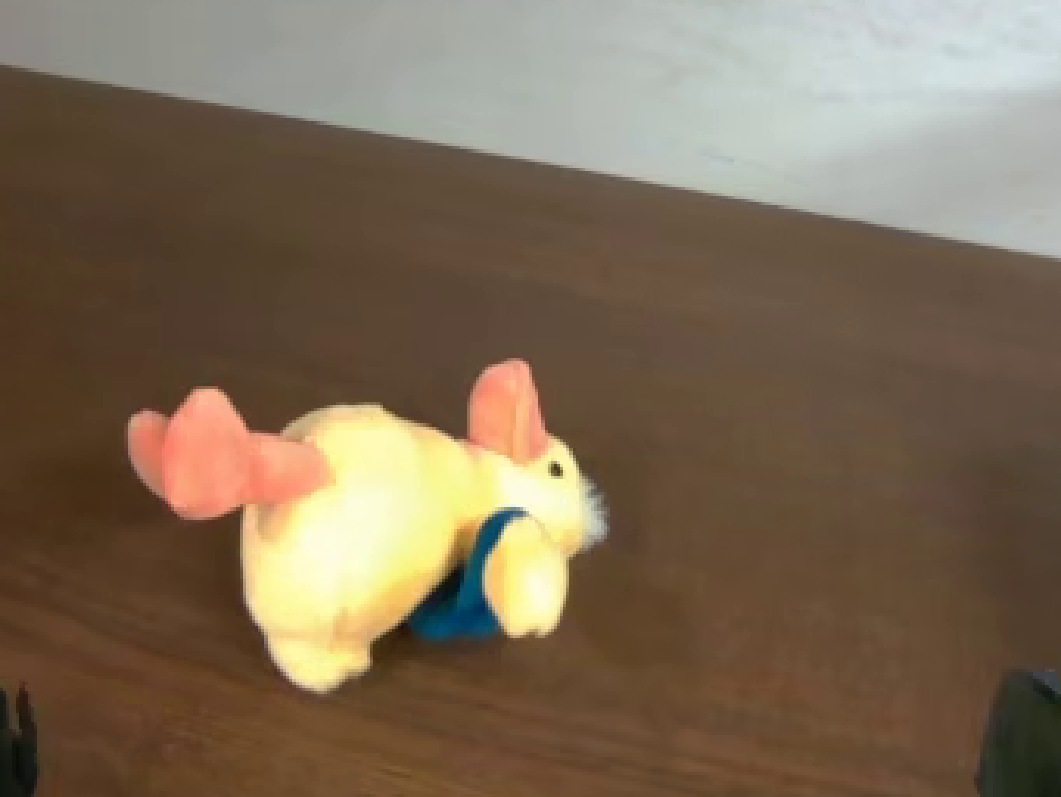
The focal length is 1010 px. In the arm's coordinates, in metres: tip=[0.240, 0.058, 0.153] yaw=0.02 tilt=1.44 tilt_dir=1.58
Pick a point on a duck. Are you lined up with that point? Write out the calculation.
Duck: pixel (371, 530)
Spot straight below the gripper: below the image
Gap right in the image: about -0.027 m
Gap up in the image: about 0.136 m
Image right, in the arm's axes = (cos(yaw), sin(yaw)) = (cos(0.02), sin(0.02)) = (1.000, 0.020)
Image up, in the arm's axes = (-sin(yaw), cos(yaw)) = (-0.020, 1.000)
Move = gap right * image right + gap up * image up = -0.027 * (1.000, 0.020) + 0.136 * (-0.020, 1.000) = (-0.030, 0.135) m
Goal = tip + move = (0.240, 0.058) + (-0.030, 0.135) = (0.210, 0.193) m
Length of the move = sqrt((-0.030)^2 + 0.135^2) = 0.138 m
Lined up (within 0.02 m)? 0.138 >= 0.02, so no
